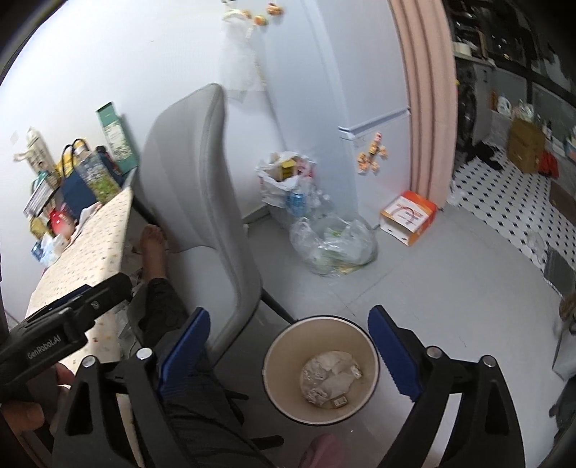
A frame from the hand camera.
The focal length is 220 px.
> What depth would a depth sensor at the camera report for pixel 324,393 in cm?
52.4 cm
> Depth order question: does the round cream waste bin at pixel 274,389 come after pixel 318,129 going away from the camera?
no
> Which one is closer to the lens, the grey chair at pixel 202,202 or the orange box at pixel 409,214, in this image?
the grey chair
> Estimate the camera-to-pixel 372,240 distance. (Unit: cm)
80.7 cm
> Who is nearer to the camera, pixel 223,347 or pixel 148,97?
pixel 223,347
